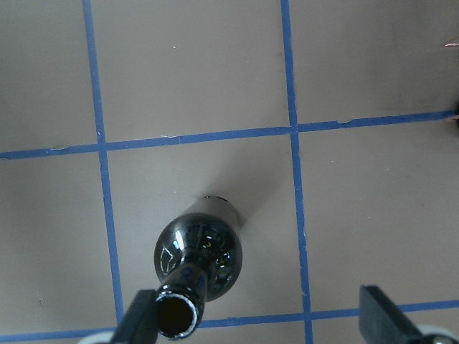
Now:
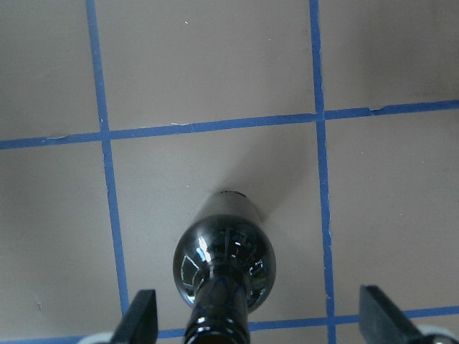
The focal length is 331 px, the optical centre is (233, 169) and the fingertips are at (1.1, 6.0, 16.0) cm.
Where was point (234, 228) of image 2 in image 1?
[207, 224]
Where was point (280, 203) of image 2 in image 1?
[258, 208]
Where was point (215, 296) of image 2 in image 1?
[181, 274]
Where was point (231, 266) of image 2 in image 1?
[200, 255]
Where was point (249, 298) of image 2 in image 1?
[215, 282]
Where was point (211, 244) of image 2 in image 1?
[185, 236]
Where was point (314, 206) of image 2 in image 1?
[290, 210]
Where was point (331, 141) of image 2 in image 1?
[304, 151]
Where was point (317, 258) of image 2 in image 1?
[293, 258]
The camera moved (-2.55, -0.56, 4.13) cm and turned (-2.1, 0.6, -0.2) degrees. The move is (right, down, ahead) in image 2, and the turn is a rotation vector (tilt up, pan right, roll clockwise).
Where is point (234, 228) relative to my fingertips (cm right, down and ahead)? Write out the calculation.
Match in image 1: (207, 224)
Lens distortion: small
With the camera's turn undone = (207, 224) rotated by (2.1, -0.6, 0.2) degrees = (203, 212)
Shift in x = 203 - 234 = -31 px
Pixels from centre = 203 - 233 = -30 px
Depth = (focal length * move right - pixels from centre * move ahead) / shift = (331 * (-2.55) - (-30) * 4.13) / (-31) = (-844.05 - (-123.9)) / (-31) = -720.15 / (-31) = 23.2 cm
Right of the camera = (x - centre x) * depth / focal length = (234 - 233) * 23.2 / 331 = 0.1 cm
Down from the camera = (y - centre y) * depth / focal length = (228 - 169) * 23.2 / 331 = 4.1 cm
From the fingertips = (right, down, depth) - fingertips = (0.1, 4.1, 23.2) - (1.1, 6.0, 16.0) = (-1.0, -1.9, 7.2) cm
Would the fingertips close on that exact spot? no
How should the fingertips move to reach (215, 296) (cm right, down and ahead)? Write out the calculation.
Match in image 1: (181, 274)
Lens distortion: small
With the camera's turn undone = (181, 274) rotated by (2.1, -0.6, 0.2) degrees = (178, 261)
Shift in x = 178 - 215 = -37 px
Pixels from centre = 178 - 233 = -55 px
Depth = (focal length * move right - pixels from centre * move ahead) / shift = (331 * (-2.55) - (-55) * 4.13) / (-37) = (-844.05 - (-227.15)) / (-37) = -616.9 / (-37) = 16.7 cm
Right of the camera = (x - centre x) * depth / focal length = (215 - 233) * 16.7 / 331 = -0.9 cm
Down from the camera = (y - centre y) * depth / focal length = (296 - 169) * 16.7 / 331 = 6.4 cm
From the fingertips = (right, down, depth) - fingertips = (-0.9, 6.4, 16.7) - (1.1, 6.0, 16.0) = (-2.0, 0.4, 0.7) cm
Would the fingertips close on that exact spot? maybe
